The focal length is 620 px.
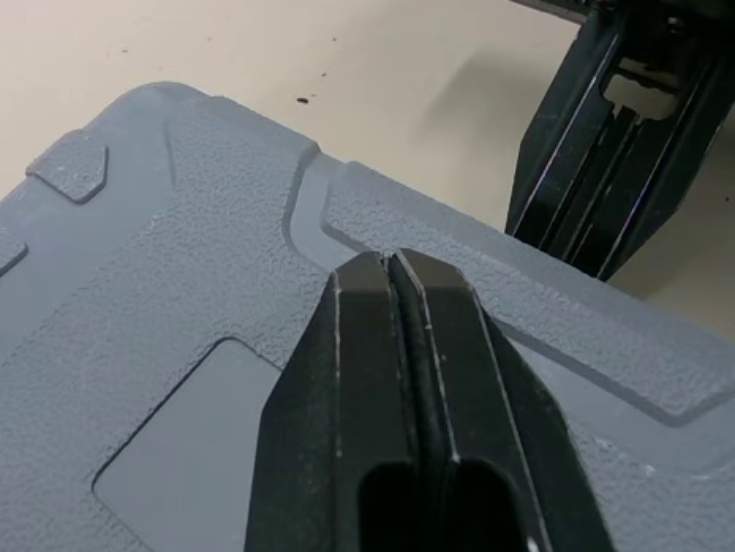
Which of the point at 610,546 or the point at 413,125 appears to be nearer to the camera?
the point at 610,546

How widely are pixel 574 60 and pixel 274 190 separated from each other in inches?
2.84

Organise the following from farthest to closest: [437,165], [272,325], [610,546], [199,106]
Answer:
[437,165] > [199,106] > [272,325] > [610,546]

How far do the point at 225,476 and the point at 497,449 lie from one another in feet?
0.16

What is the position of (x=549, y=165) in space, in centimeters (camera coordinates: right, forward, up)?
(3.8, 13.0, 2.3)

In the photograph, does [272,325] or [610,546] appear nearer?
[610,546]

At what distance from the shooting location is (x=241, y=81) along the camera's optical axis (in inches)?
7.75

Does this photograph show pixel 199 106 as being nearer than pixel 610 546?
No

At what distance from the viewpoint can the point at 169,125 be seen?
0.13 metres

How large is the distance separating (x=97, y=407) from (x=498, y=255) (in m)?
0.07

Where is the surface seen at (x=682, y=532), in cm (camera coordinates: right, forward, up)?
(4.1, 8.0, -3.3)

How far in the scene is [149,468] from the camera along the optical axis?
0.09 m

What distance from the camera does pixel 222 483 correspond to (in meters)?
0.09

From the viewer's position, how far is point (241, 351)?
0.334 ft

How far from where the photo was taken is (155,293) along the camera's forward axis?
0.11m

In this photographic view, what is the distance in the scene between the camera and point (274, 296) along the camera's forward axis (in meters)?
0.11

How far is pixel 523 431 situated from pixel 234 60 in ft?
0.58

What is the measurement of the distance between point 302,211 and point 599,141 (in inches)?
2.55

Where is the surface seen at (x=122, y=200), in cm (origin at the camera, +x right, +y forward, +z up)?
(-4.8, 12.1, 1.5)

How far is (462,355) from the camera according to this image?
68mm

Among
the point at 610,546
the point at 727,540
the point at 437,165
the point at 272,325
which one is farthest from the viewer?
the point at 437,165

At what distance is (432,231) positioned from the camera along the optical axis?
11.2 centimetres
